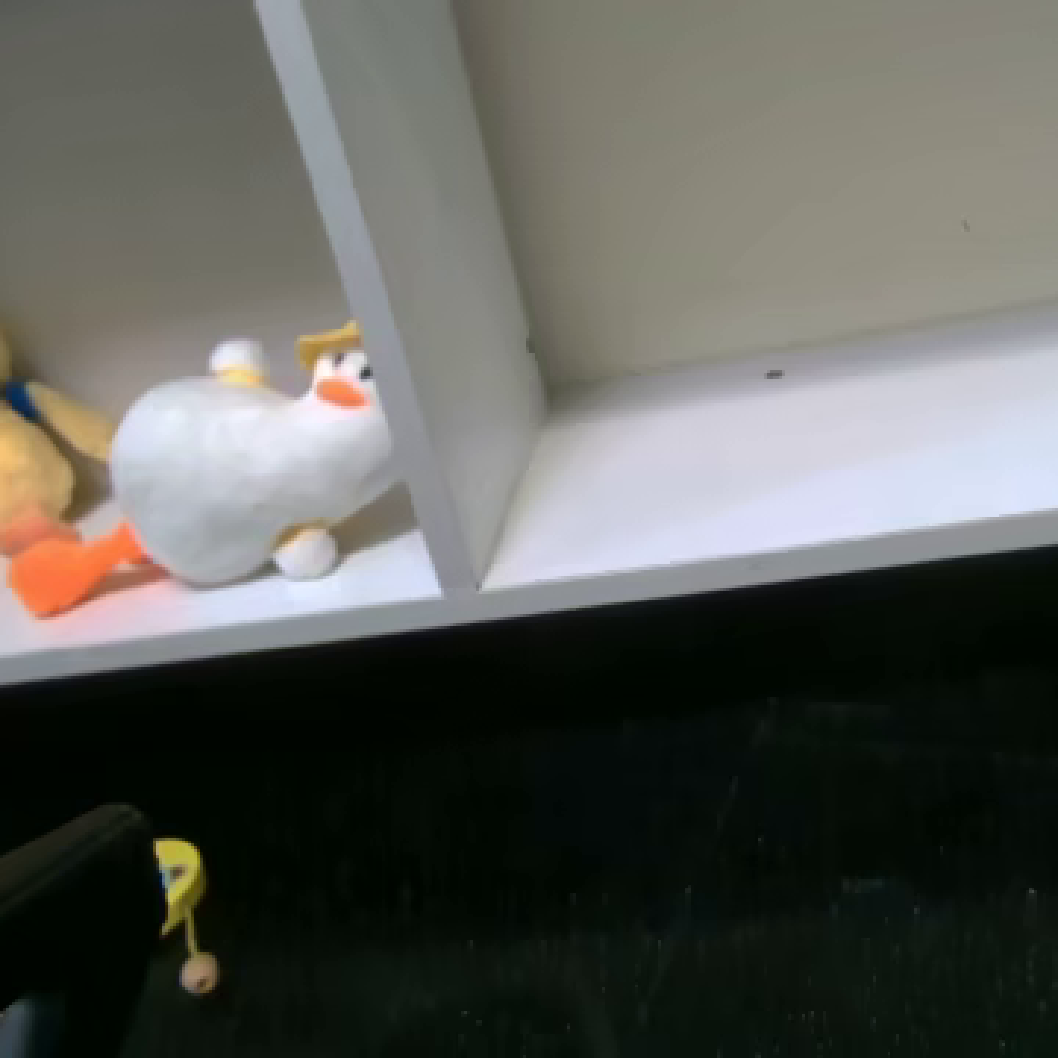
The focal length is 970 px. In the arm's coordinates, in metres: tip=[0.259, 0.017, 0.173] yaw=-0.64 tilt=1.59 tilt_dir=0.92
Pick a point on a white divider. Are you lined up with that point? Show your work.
White divider: at (404, 295)
Where the gripper would land if lowered vertically: below the picture
Error right in the picture ≈ -0.067 m
Error up in the picture ≈ 0.223 m
Picture right, in the arm's axes = (cos(yaw), sin(yaw)) = (cos(-0.64), sin(-0.64)) = (0.802, -0.597)
Picture up, in the arm's axes = (-sin(yaw), cos(yaw)) = (0.597, 0.802)
Move = error right * picture right + error up * picture up = -0.067 * (0.802, -0.597) + 0.223 * (0.597, 0.802) = (0.079, 0.219) m
New position = tip + move = (0.259, 0.017) + (0.079, 0.219) = (0.338, 0.236) m
Distance to move = sqrt(0.079^2 + 0.219^2) = 0.233 m
Lined up (within 0.02 m)? 0.233 >= 0.02, so no
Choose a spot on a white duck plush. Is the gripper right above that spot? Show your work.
White duck plush: at (242, 468)
Where the gripper would land if lowered vertically: below the picture
Error right in the picture ≈ -0.147 m
Error up in the picture ≈ 0.239 m
Picture right, in the arm's axes = (cos(yaw), sin(yaw)) = (cos(-0.64), sin(-0.64)) = (0.802, -0.597)
Picture up, in the arm's axes = (-sin(yaw), cos(yaw)) = (0.597, 0.802)
Move = error right * picture right + error up * picture up = -0.147 * (0.802, -0.597) + 0.239 * (0.597, 0.802) = (0.025, 0.279) m
New position = tip + move = (0.259, 0.017) + (0.025, 0.279) = (0.284, 0.296) m
Distance to move = sqrt(0.025^2 + 0.279^2) = 0.280 m
Lined up (within 0.02 m)? 0.280 >= 0.02, so no
